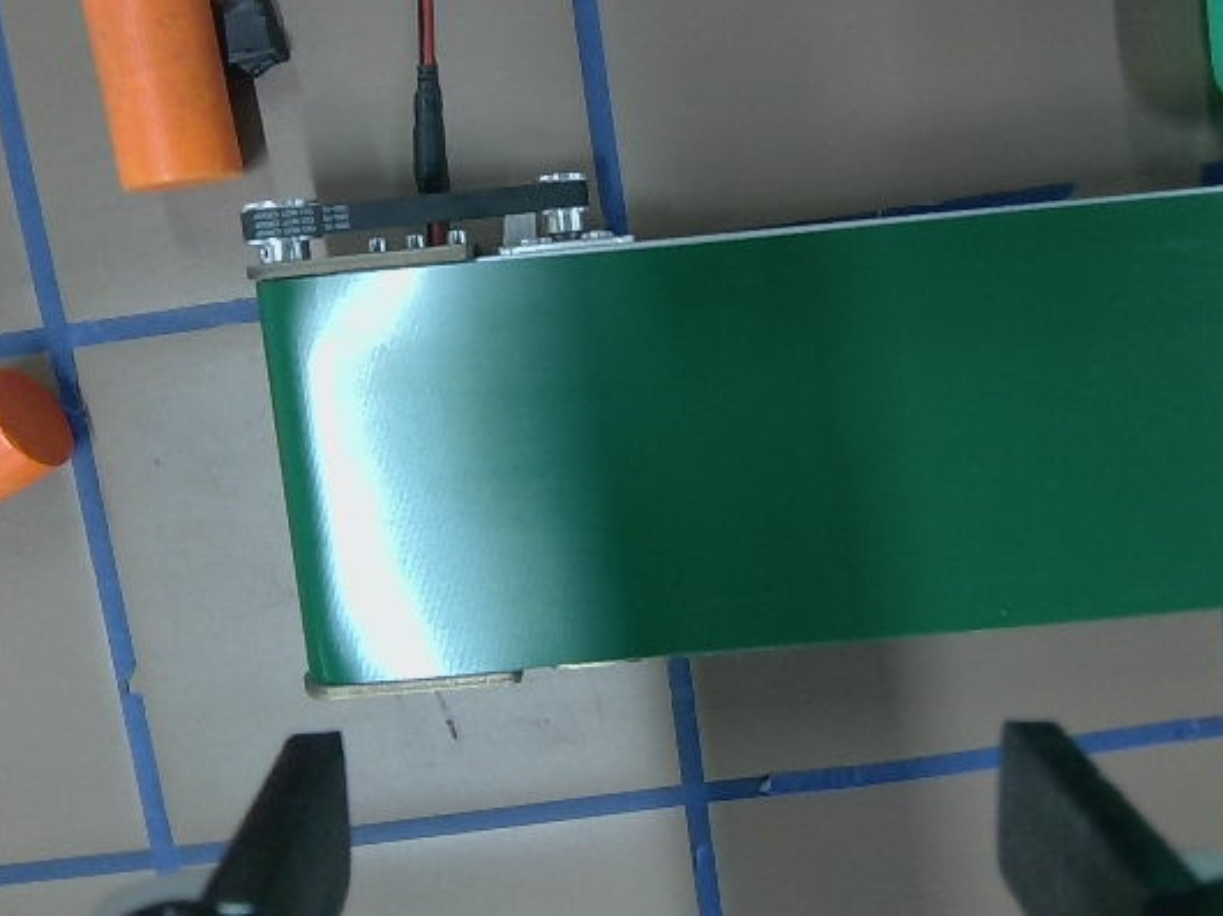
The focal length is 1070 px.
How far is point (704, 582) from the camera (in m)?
0.382
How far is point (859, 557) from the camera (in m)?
0.380
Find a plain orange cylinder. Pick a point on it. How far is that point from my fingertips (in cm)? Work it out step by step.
Where the fingertips would meet: at (664, 750), depth ≈ 16.0 cm
Plain orange cylinder: at (146, 5), depth ≈ 39.0 cm
Forward = object depth - fingertip depth = 39.0 - 16.0 = 23.0 cm
Right of the fingertips ≈ -17.1 cm
Down from the fingertips ≈ -18.9 cm
Distance = √(forward² + right² + down²) = √(23.0² + (-17.1)² + (-18.9)²) = 34.3 cm
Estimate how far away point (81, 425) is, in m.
0.456
